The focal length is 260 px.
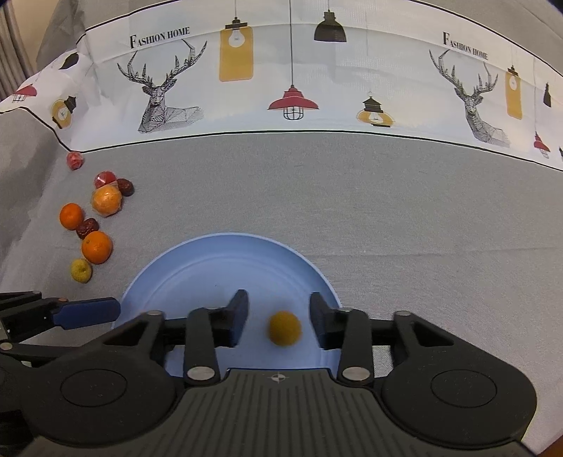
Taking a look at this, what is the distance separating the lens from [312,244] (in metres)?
0.26

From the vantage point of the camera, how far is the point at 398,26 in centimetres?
33.3

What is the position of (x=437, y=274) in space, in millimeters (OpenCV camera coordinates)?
(163, 40, 236)

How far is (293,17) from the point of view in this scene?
1.129 ft

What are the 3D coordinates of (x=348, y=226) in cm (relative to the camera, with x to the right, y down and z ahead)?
(7.2, -1.0, 27.4)

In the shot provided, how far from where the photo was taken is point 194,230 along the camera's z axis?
0.28 m

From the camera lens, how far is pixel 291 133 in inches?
14.51

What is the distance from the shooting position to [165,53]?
1.257 feet

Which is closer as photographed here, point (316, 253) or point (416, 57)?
point (316, 253)

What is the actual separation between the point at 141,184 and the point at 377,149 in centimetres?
33.7

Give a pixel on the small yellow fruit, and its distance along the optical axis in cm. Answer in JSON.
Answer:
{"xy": [285, 328], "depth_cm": 20.2}

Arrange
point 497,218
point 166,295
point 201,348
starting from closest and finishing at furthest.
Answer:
point 201,348, point 166,295, point 497,218

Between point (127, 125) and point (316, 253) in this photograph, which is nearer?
point (316, 253)

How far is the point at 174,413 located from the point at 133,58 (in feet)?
1.91

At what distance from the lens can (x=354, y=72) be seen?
38.6cm

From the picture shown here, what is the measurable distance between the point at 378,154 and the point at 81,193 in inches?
17.75

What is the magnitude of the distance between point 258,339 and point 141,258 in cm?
15.5

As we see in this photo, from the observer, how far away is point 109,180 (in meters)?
0.31
